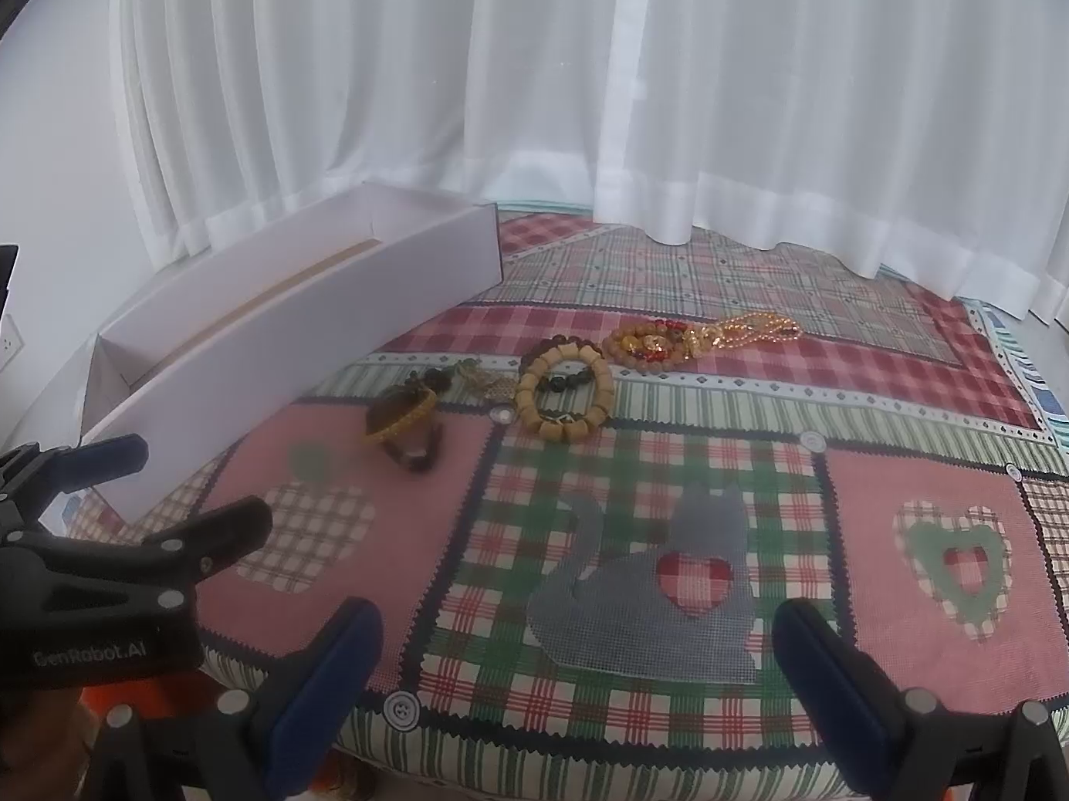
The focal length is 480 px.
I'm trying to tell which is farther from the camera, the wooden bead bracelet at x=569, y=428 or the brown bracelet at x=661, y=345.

The brown bracelet is more distant.

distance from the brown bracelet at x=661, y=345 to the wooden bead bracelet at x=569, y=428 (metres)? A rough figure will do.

0.14 m

